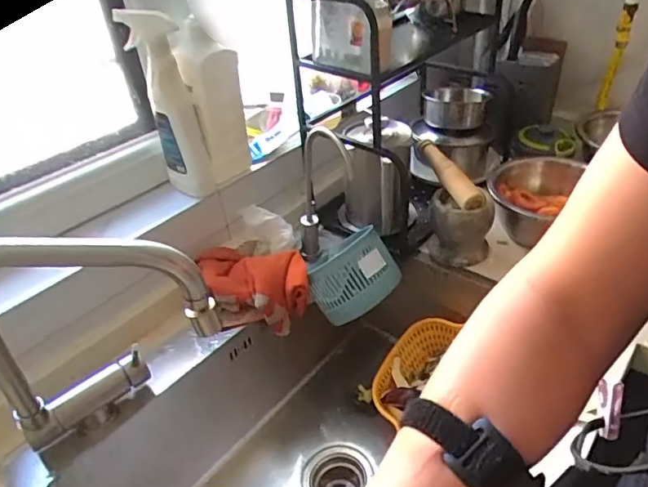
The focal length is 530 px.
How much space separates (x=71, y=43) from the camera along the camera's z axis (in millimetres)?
848

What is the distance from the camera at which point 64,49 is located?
2.847 ft

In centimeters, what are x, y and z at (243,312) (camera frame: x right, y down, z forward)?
(-12.0, 10.3, 78.9)

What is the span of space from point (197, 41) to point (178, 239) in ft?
0.952

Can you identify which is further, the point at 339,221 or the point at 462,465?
the point at 339,221

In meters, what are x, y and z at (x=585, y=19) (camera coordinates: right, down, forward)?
(0.564, -0.483, 1.113)

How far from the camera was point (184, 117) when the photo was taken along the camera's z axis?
74.1cm

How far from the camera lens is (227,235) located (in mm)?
873

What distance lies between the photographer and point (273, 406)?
888 mm

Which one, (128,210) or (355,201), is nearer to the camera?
(128,210)

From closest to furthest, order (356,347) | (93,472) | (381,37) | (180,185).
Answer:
1. (93,472)
2. (381,37)
3. (180,185)
4. (356,347)

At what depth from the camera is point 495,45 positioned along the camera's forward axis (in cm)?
105.3

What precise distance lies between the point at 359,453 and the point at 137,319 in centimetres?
40.7

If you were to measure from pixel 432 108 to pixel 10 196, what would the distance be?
71.9 centimetres

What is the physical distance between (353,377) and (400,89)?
596mm

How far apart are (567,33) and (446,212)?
59.4cm

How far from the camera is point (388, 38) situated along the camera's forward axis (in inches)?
28.92

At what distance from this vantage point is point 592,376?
0.324 m

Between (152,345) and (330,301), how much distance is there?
0.274 meters

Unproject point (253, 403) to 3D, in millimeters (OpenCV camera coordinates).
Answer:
(-114, 258, 857)

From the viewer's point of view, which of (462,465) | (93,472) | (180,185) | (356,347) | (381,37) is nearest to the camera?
(462,465)

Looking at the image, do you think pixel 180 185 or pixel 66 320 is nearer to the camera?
pixel 66 320

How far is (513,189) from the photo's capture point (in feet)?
3.157
